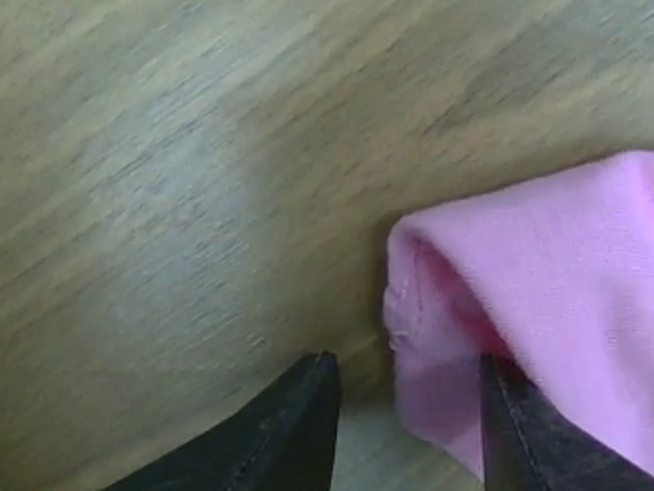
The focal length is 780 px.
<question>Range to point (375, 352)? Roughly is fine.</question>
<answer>Estimated at 0.15 meters.</answer>
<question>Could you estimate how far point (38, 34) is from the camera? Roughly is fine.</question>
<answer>Point (38, 34) sits about 0.14 meters away.</answer>
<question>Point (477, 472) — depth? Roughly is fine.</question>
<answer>It's 0.15 meters away.</answer>
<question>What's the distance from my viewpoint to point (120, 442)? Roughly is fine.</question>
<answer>About 0.16 meters.</answer>
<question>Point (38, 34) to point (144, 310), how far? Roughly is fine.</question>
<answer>0.05 meters or so.</answer>
